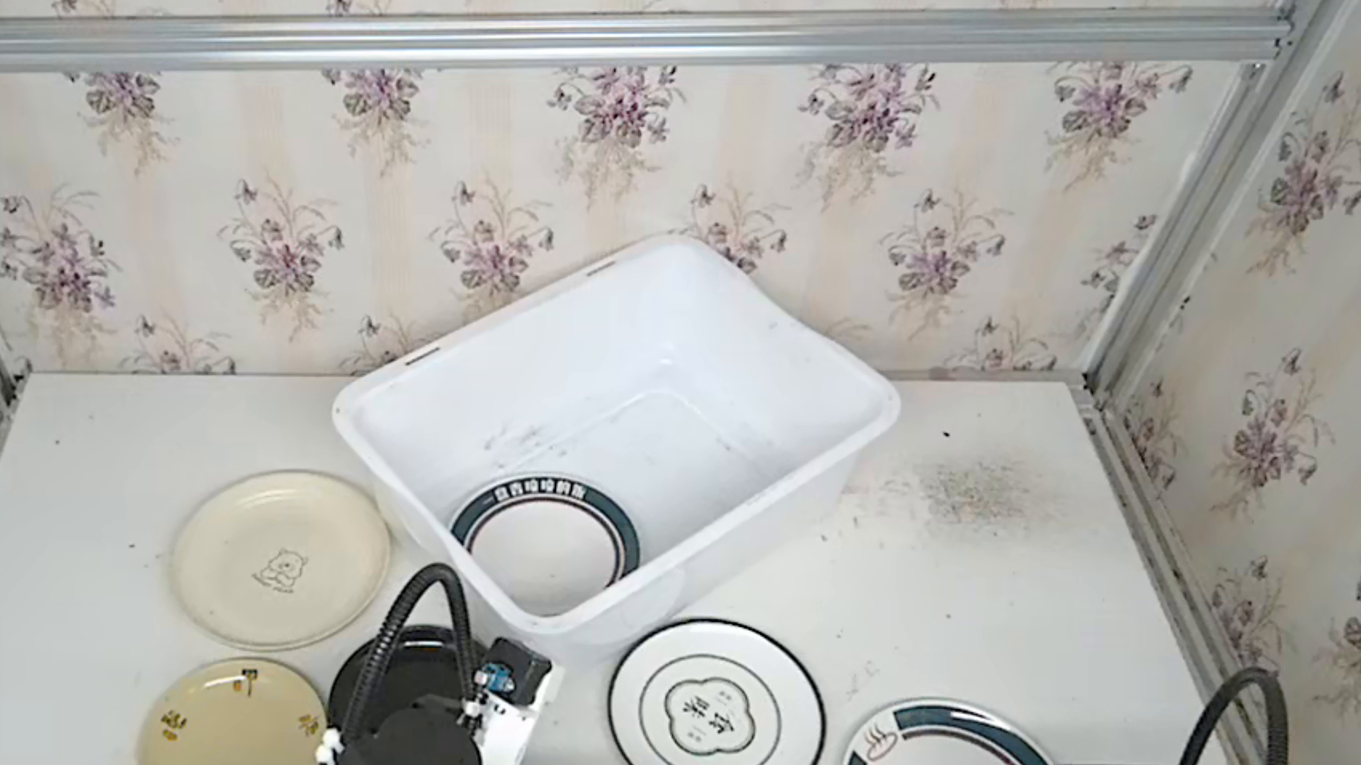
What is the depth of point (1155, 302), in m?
1.201
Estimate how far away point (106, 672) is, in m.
1.002
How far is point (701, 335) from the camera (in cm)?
114.7
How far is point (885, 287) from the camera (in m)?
1.222
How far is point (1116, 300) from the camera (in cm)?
123.3
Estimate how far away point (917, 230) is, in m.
1.185
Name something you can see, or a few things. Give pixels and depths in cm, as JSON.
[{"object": "beige plate with calligraphy", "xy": [205, 728], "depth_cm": 96.5}, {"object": "aluminium frame post", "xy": [4, 369], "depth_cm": 124.0}]
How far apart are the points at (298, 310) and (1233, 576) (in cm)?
94.9
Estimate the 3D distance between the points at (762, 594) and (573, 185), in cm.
43.2
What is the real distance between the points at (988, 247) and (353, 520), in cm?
69.4
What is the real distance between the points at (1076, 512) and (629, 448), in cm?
44.4
